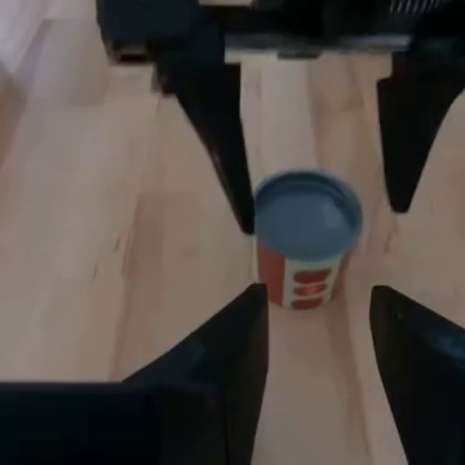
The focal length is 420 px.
longest extent of the can at pixel <308, 207> (inches) = 3.2
gripper opening for the can at pixel <308, 207> (inches) = 2.1
